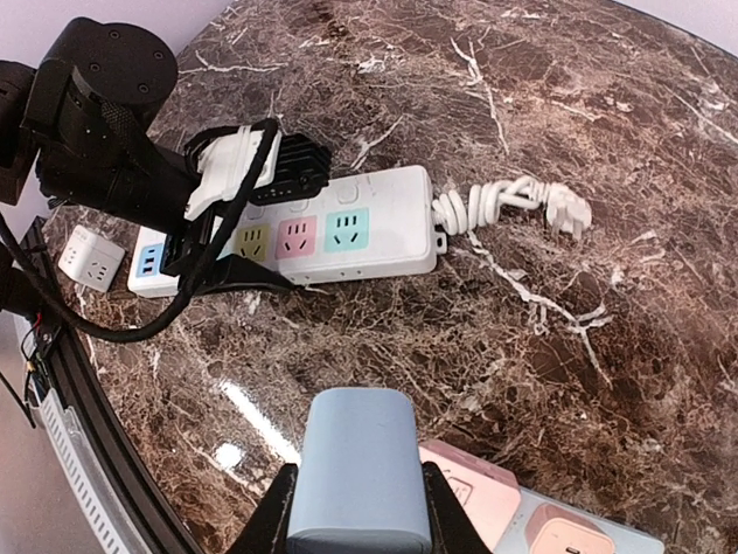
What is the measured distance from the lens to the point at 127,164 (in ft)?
0.658

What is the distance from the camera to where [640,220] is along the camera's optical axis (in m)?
0.255

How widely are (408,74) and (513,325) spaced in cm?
27.0

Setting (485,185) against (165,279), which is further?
(165,279)

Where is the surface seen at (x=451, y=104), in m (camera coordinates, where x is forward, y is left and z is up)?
(0.342, -0.077, 0.159)

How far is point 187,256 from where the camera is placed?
0.786 feet

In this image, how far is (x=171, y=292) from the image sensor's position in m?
0.348

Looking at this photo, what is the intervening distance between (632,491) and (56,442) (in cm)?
58.0

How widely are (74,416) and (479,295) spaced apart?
1.478 ft

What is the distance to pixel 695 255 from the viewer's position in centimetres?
23.2

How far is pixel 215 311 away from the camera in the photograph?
1.124 ft

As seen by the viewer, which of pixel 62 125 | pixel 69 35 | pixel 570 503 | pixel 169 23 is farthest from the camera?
pixel 169 23

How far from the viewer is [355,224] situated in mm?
292

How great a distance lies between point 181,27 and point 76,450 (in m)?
0.706

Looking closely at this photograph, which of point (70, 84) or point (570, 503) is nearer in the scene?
point (70, 84)

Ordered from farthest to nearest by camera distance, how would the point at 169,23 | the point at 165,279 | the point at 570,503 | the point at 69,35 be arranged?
1. the point at 169,23
2. the point at 165,279
3. the point at 570,503
4. the point at 69,35

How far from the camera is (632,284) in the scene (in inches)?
9.56

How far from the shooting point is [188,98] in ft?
1.609

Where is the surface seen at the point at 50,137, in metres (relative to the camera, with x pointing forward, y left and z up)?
(0.159, 0.171, 0.076)

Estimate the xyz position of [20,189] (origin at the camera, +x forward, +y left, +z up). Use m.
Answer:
(0.171, 0.206, 0.052)

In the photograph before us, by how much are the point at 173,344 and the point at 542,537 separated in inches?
13.30

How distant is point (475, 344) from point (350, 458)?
20.5cm
